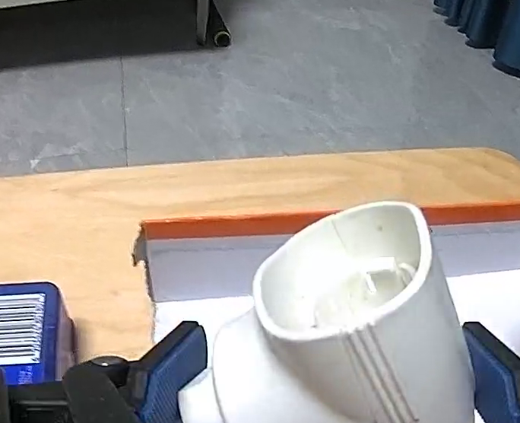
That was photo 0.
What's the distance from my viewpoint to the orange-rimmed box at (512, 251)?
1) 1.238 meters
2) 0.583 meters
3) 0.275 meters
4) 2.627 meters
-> 3) 0.275 meters
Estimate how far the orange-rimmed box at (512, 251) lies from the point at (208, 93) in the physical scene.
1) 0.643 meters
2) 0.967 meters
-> 2) 0.967 meters
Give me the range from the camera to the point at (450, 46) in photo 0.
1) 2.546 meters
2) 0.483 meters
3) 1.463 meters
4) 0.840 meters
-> 3) 1.463 meters
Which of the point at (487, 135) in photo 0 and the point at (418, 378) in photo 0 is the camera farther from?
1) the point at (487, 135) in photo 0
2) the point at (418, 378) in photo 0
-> 1) the point at (487, 135) in photo 0
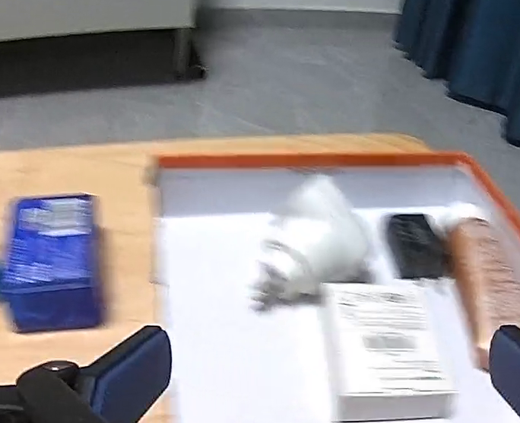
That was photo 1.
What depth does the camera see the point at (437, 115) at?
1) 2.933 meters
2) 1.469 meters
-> 2) 1.469 meters
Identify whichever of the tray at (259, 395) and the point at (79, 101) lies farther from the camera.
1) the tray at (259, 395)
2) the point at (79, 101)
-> 2) the point at (79, 101)
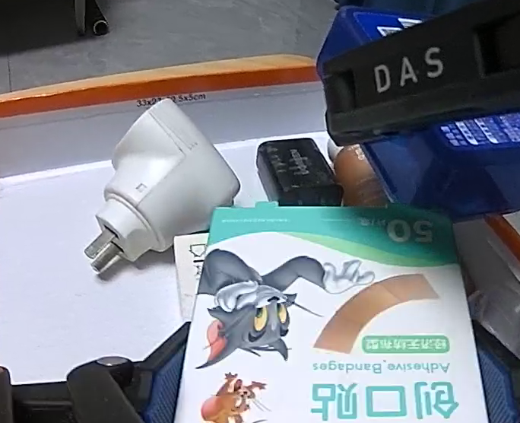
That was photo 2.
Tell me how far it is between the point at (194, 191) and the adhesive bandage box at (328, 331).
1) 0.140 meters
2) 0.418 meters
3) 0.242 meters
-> 1) 0.140 meters
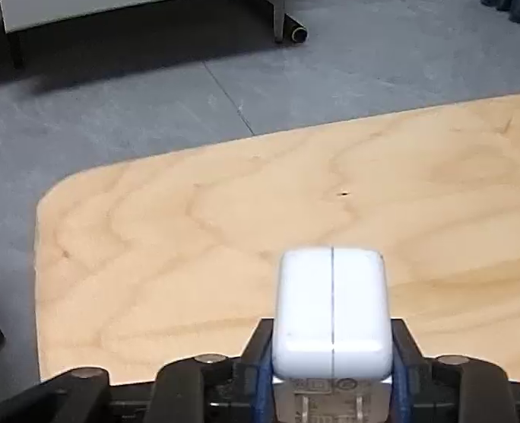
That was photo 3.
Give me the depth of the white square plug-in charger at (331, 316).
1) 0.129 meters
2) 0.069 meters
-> 1) 0.129 meters
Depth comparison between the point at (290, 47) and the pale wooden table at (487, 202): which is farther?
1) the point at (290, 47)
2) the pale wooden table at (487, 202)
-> 1) the point at (290, 47)
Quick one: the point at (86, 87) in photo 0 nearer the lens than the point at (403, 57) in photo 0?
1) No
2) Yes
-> 2) Yes
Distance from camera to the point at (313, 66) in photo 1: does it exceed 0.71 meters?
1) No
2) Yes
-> 2) Yes
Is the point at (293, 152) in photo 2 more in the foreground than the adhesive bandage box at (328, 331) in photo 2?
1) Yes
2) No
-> 2) No
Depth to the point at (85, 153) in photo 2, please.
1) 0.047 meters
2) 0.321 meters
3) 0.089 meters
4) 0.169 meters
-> 2) 0.321 meters
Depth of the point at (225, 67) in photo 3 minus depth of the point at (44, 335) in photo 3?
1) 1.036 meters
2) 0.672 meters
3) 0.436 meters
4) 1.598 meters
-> 1) 1.036 meters
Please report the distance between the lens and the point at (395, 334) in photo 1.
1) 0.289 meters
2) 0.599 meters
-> 1) 0.289 meters
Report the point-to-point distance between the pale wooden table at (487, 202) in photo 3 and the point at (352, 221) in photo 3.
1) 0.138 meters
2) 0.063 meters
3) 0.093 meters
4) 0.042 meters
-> 2) 0.063 meters
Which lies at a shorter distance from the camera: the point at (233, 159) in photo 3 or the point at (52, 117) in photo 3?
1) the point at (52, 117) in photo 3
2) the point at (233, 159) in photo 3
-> 2) the point at (233, 159) in photo 3
